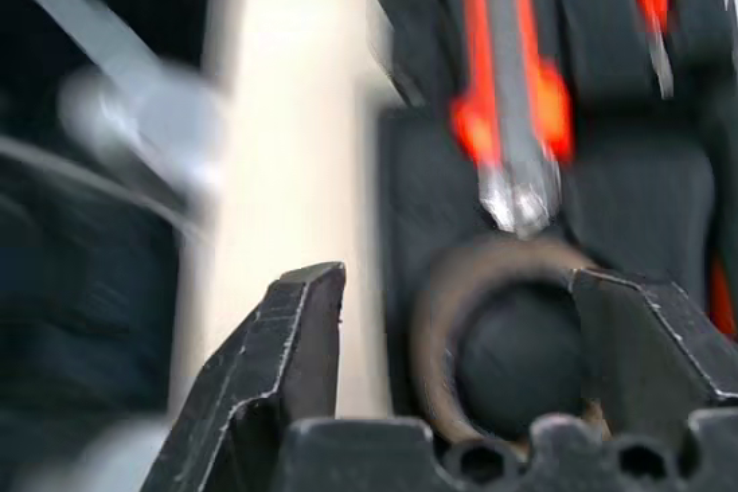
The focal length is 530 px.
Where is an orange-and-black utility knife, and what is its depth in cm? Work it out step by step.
Position in the image: (512, 106)
Edges: (460, 94), (563, 87)
Span in pixels = sqrt((563 - 460)**2 + (94 - 87)**2) = 103 px
Physical span ~ 2.8 cm
Distance from the camera = focal length * physical span / span in pixels = 530 * 2.8 / 103 = 14.4 cm
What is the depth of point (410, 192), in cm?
13.9
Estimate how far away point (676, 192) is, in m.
0.127
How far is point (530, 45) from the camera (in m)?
0.144
